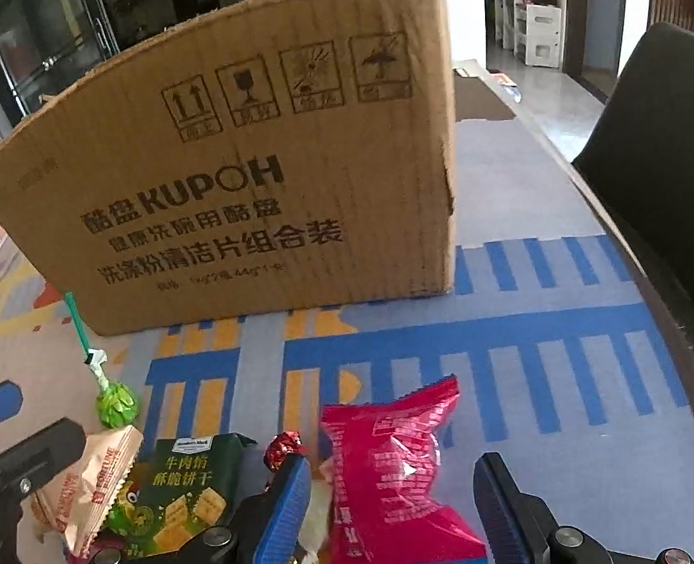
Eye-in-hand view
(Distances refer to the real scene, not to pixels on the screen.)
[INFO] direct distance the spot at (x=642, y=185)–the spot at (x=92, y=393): 72.5 centimeters
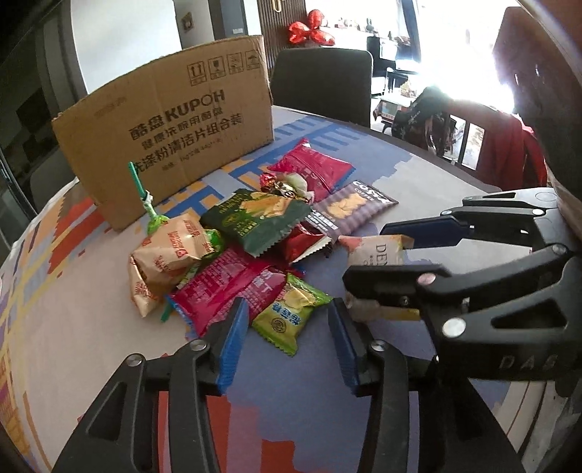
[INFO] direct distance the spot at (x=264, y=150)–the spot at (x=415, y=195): 18.7 centimeters
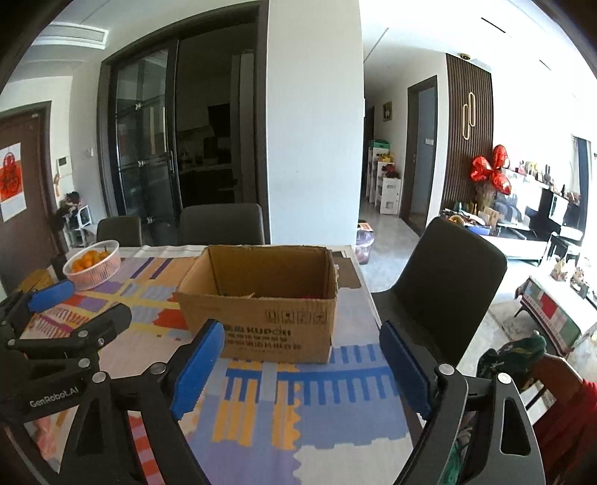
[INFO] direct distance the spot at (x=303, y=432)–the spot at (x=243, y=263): 31.4 centimeters
